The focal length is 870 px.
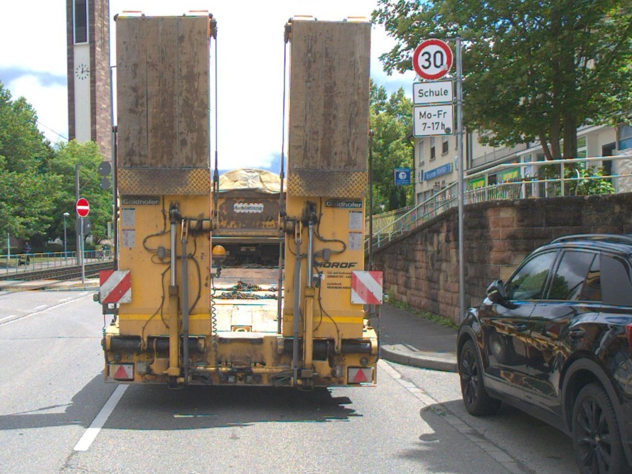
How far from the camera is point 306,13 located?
775 centimetres

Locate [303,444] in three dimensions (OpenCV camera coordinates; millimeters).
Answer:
(-104, 1649, 7282)

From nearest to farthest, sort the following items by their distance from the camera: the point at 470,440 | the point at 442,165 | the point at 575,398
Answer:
1. the point at 575,398
2. the point at 470,440
3. the point at 442,165

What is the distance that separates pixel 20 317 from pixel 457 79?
9.89 m

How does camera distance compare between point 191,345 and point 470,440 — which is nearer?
point 470,440

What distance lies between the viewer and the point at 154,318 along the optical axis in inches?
304

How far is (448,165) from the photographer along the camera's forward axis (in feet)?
156

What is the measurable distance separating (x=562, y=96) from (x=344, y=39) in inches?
360

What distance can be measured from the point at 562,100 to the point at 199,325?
33.7ft

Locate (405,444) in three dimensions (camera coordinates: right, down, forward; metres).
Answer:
(0.74, 1.64, 7.29)

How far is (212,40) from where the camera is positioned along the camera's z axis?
7535 millimetres

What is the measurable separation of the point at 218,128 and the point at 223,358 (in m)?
2.01

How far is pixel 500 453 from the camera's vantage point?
262 inches

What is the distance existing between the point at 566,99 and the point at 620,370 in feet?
37.5

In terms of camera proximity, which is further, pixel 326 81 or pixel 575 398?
pixel 326 81

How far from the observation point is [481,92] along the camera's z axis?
1575cm

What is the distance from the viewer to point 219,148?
25.2 feet

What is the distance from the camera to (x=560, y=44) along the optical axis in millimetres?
14703

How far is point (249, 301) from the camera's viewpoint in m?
9.68

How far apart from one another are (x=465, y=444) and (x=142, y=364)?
2.89m

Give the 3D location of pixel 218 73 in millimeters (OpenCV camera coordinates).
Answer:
(-869, -1389, 7757)

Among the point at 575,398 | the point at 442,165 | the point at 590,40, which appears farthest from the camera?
the point at 442,165
